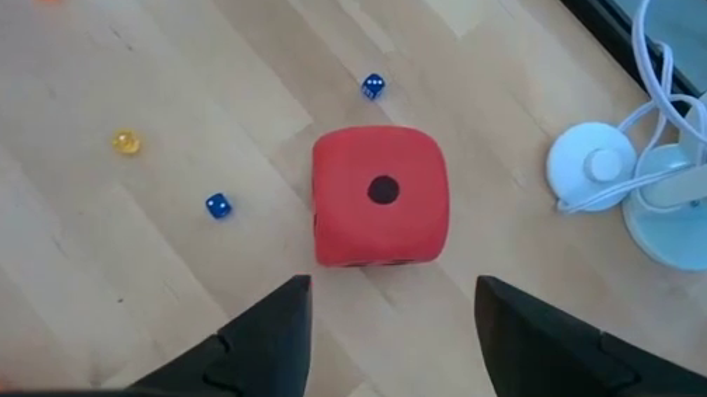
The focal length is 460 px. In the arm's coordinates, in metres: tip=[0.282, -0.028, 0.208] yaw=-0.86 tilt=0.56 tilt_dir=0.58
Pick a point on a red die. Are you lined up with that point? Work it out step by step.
Red die: at (378, 197)
Spot straight below the gripper: (345, 303)
Error right in the image ≈ 0.013 m
Error up in the image ≈ 0.060 m
Image right, in the arm's axes = (cos(yaw), sin(yaw)) = (cos(-0.86), sin(-0.86)) = (0.652, -0.758)
Image up, in the arm's axes = (-sin(yaw), cos(yaw)) = (0.758, 0.652)
Move = error right × image right + error up × image up = 0.013 × (0.652, -0.758) + 0.060 × (0.758, 0.652) = (0.054, 0.029) m
New position = tip + move = (0.282, -0.028) + (0.054, 0.029) = (0.336, 0.001) m
Length of the move = √(0.054² + 0.029²) = 0.061 m
Lined up (within 0.02 m)? 0.061 ≥ 0.02, so no
